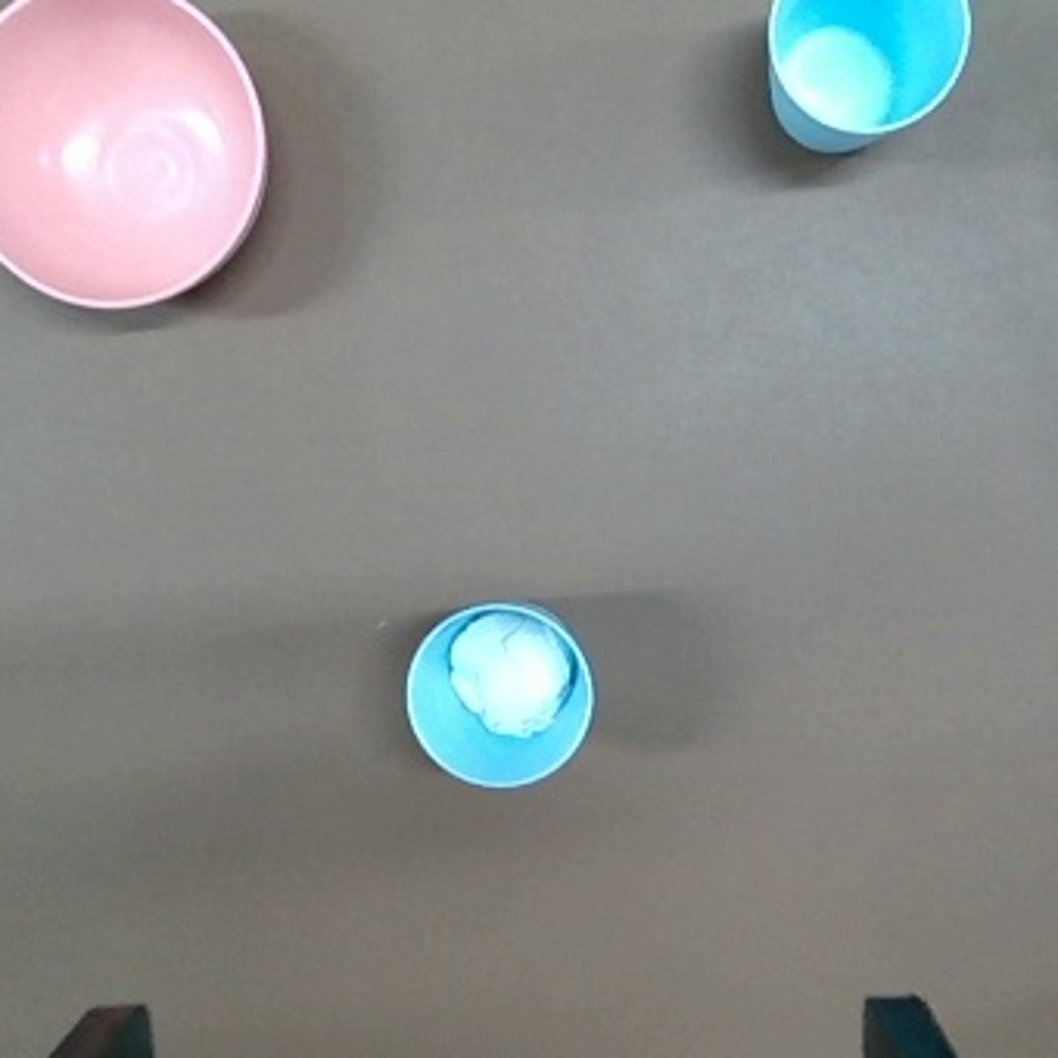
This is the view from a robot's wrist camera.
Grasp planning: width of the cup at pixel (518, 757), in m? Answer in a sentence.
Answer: The real-world width of the cup at pixel (518, 757) is close to 0.08 m.
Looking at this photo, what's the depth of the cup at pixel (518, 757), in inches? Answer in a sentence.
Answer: The camera sees the cup at pixel (518, 757) at a depth of 22 in.
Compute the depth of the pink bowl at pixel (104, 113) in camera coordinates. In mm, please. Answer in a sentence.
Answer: From the viewpoint of this photo, the pink bowl at pixel (104, 113) is 535 mm away.
